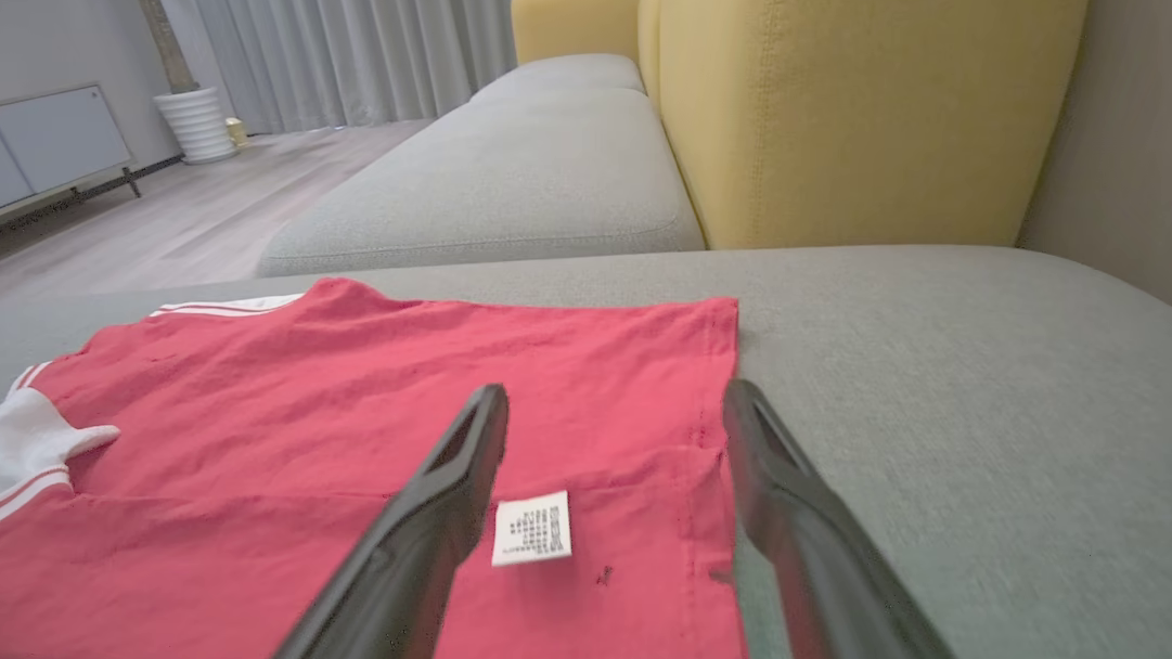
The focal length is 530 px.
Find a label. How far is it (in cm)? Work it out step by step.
Location: (530, 529)
Edge pixels: (496, 533), (569, 523)
Apparent size = √((569 − 496)² + (533 − 523)²) = 74 px
Actual size ≈ 2.6 cm
Distance = focal length × actual size ÷ apparent size = 530 × 2.6 ÷ 74 = 18.6 cm
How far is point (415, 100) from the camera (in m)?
3.589
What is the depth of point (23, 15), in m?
2.195
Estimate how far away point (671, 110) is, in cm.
105.1
